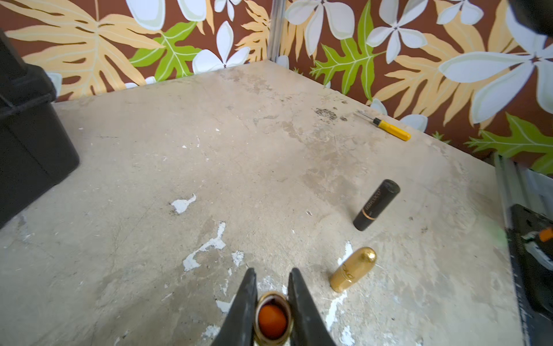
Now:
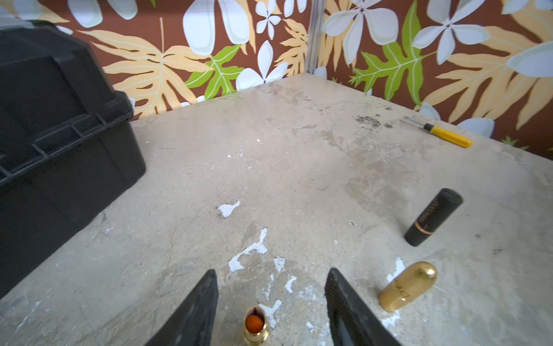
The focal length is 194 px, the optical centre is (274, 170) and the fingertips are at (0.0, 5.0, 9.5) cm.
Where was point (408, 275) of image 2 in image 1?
[354, 260]
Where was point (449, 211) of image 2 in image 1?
[389, 200]
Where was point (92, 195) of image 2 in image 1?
[2, 195]
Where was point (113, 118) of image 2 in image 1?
[25, 100]
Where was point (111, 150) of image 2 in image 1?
[24, 139]
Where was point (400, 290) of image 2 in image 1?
[347, 273]
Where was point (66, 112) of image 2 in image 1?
out of view
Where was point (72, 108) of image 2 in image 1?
out of view
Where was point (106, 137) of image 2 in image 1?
[16, 123]
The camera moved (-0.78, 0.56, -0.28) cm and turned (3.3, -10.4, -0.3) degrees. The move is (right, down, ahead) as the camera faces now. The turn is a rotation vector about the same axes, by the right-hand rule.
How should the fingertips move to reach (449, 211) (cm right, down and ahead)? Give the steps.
In image 1: (389, 200)
Lens distortion: small
Corrected for the turn = (389, 200) rotated by (-3.3, 10.4, 0.3) degrees = (445, 218)
Disparity in y = 218 − 211 = 7 px, too small to triangulate
Estimated depth ≈ 19.5 cm
Right of the camera ≈ 17.6 cm
Down from the camera ≈ 3.9 cm
Offset = (right, down, depth) − fingertips = (17.6, 3.9, 19.5) − (0.0, 5.0, 9.5) = (17.6, -1.1, 10.0) cm
If I closed now, would that point be between the fingertips? no
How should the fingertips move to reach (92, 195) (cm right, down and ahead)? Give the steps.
In image 1: (2, 195)
Lens distortion: small
Corrected for the turn = (2, 195) rotated by (-3.3, 10.4, 0.3) degrees = (84, 199)
Disparity in x = 84 − 92 = -8 px, too small to triangulate
Estimated depth ≈ 23.6 cm
Right of the camera ≈ -22.2 cm
Down from the camera ≈ 2.9 cm
Offset = (right, down, depth) − fingertips = (-22.2, 2.9, 23.6) − (0.0, 5.0, 9.5) = (-22.2, -2.1, 14.1) cm
If I closed now, would that point be between the fingertips? no
